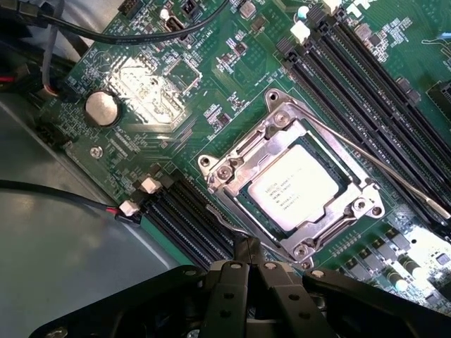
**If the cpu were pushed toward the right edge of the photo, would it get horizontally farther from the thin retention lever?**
no

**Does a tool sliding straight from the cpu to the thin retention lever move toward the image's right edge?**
yes

